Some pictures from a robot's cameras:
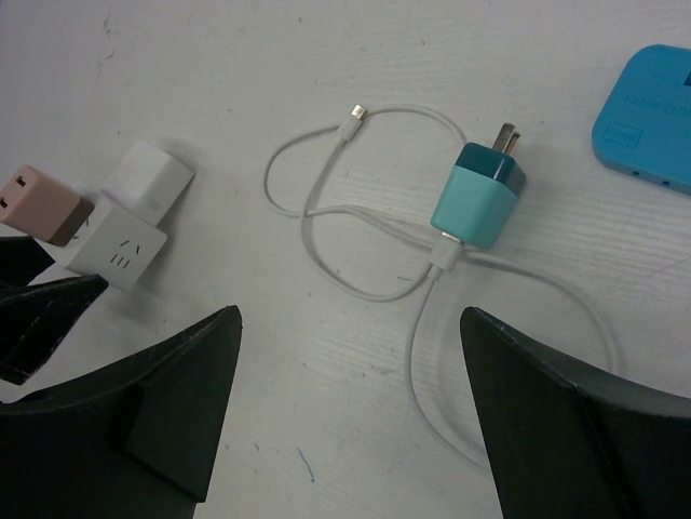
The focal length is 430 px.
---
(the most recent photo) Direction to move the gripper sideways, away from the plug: left.
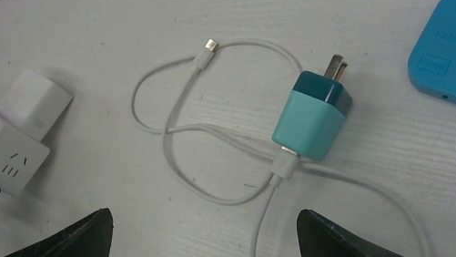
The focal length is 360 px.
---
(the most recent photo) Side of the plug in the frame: right.
